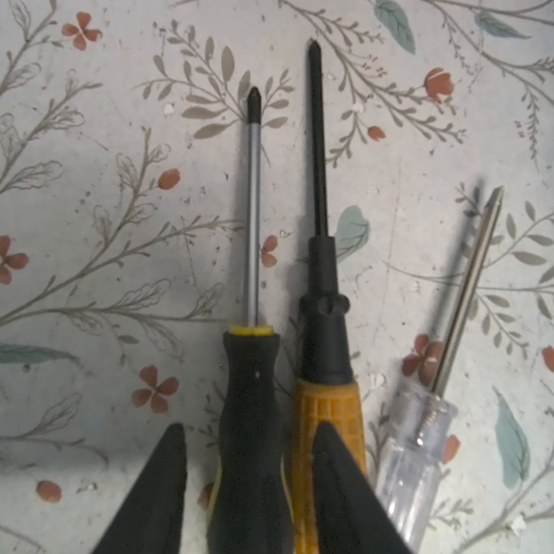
hand lateral shift for the orange-handled screwdriver at (329, 398) = 1.0 in right
shift to point the gripper at the black-yellow screwdriver at (249, 498) = 0.0 in right and 0.9 in down
the orange-handled screwdriver at (329, 398) depth along approach from fingertips = 0.7 in
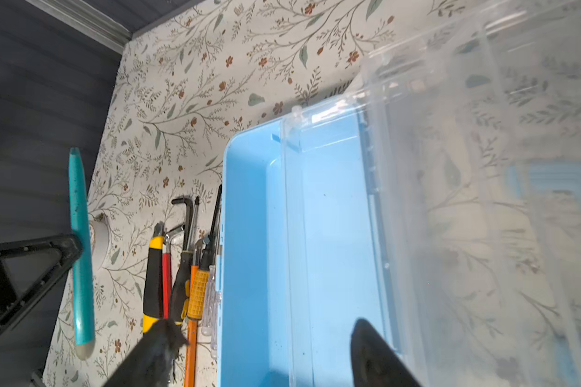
hand lateral shift for the blue handle at (84, 296) = 5.2 in left
the blue handle at (84, 296) depth along approach from fingertips = 4.2 in
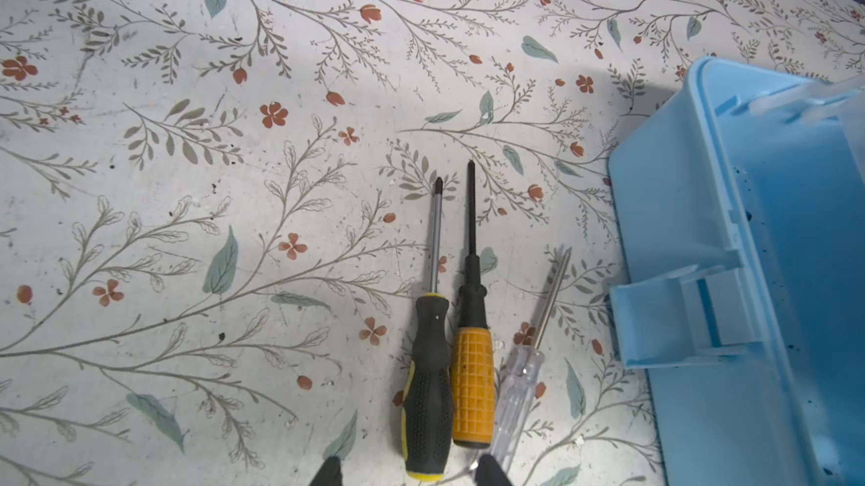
hand lateral shift for the light-blue tool box at (746, 309) = 6.0 in right
the light-blue tool box at (746, 309) depth along approach from fingertips = 2.6 in
